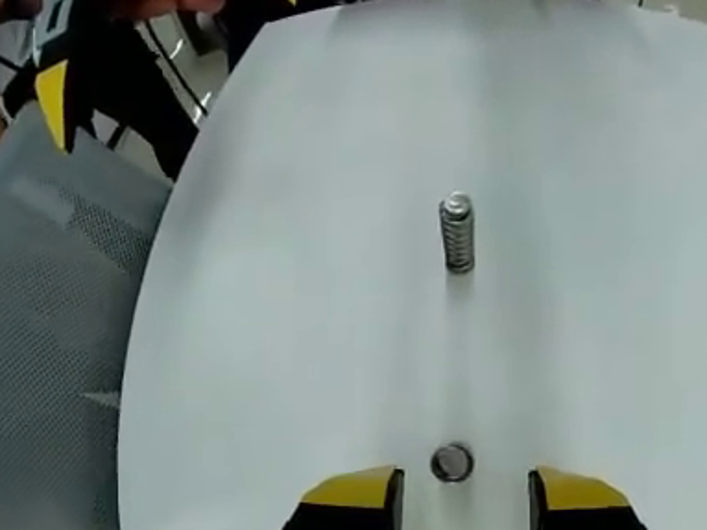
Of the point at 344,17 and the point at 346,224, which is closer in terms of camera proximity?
the point at 346,224

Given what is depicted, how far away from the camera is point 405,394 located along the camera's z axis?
0.622 ft

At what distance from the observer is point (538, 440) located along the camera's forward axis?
160 mm

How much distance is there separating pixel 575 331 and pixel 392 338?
98 millimetres

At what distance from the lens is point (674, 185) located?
19.9cm

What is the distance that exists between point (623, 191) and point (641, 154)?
0.045m

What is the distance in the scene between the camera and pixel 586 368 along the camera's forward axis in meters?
0.168

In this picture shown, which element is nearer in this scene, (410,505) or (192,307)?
(410,505)

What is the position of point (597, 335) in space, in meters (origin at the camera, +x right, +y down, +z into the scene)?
(0.126, 0.036, 0.174)

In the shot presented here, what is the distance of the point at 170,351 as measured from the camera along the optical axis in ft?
0.800

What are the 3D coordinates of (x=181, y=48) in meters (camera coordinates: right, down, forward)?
(-1.261, -1.448, 2.192)

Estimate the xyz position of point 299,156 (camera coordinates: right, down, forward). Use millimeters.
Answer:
(-43, -82, 290)

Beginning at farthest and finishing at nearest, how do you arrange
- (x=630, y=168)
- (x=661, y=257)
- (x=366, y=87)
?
(x=366, y=87)
(x=630, y=168)
(x=661, y=257)

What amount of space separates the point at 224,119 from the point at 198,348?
0.728ft

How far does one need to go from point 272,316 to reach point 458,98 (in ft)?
0.688

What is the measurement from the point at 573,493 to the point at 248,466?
6.95 inches

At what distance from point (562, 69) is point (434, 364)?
10.83 inches

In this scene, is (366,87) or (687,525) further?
(366,87)

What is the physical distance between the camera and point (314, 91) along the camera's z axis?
0.329m

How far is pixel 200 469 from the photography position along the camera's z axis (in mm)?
201

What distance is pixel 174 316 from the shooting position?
0.839 ft

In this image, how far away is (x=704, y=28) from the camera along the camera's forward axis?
0.283m

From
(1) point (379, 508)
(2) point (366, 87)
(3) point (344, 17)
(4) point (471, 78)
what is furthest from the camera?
(3) point (344, 17)
